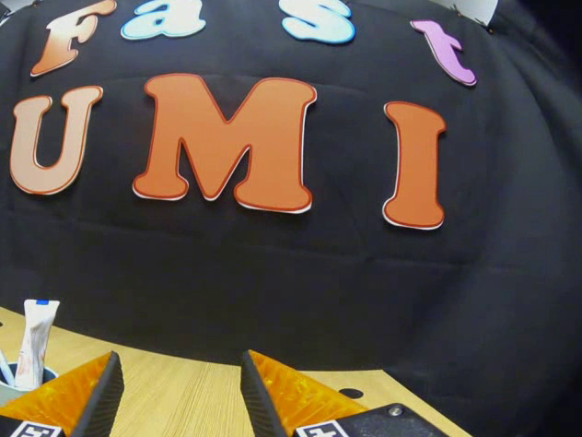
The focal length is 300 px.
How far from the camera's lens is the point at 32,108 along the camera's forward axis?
0.451 meters

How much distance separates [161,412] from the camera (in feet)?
1.023

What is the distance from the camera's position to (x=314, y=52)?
1.743 feet

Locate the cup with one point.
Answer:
[5, 389]

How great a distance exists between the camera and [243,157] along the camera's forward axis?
1.656ft

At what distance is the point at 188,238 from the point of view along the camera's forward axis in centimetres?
49.6

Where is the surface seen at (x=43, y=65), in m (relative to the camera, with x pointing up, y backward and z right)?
(0.480, -0.464, -0.572)

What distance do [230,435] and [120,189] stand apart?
1.676 feet

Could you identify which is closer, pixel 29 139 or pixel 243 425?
pixel 243 425

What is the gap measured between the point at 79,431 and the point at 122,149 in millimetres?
556

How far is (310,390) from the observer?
0.348 ft

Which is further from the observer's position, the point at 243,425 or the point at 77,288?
the point at 77,288

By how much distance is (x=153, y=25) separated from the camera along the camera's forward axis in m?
0.503

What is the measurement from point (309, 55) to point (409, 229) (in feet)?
1.375

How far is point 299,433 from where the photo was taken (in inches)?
2.67

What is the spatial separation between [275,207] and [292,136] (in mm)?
146

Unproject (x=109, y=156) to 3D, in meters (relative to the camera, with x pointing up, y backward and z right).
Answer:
(0.145, -0.483, -0.341)

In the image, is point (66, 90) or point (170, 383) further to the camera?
point (66, 90)
